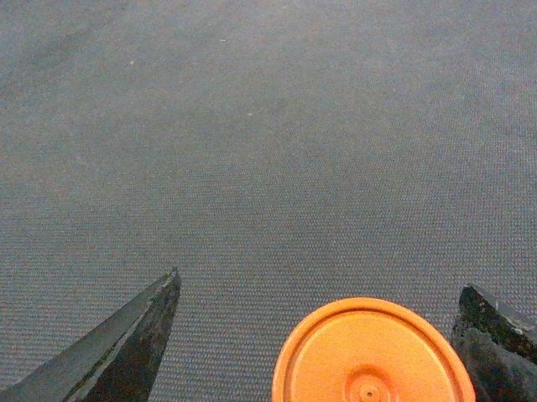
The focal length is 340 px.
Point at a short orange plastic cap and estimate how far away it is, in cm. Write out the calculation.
Location: (373, 356)
Opposite edges: (281, 349), (453, 349)
Size in the image = 453 − 281 = 172 px
Physical size ≈ 4.1 cm
Depth = focal length × physical size ÷ size in the image = 340 × 4.1 ÷ 172 = 8.1 cm
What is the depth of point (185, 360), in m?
0.163
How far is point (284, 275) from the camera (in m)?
0.185
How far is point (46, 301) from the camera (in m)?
0.194
